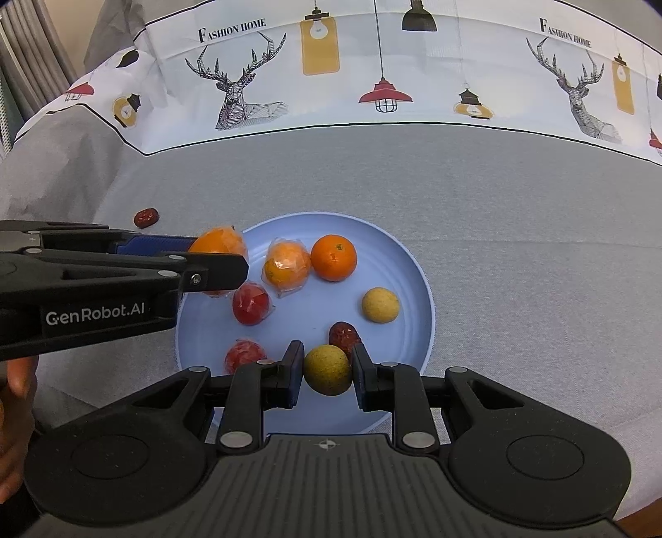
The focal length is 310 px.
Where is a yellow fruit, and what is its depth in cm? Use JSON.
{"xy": [327, 372], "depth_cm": 12.3}
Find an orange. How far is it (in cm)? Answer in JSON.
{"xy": [334, 253], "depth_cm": 24.2}
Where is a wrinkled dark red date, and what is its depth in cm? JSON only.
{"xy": [145, 217], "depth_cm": 33.1}
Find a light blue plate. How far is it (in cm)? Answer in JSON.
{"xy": [207, 327], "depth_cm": 24.9}
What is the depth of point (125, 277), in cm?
8.2
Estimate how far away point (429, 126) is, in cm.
37.6
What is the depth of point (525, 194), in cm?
29.2
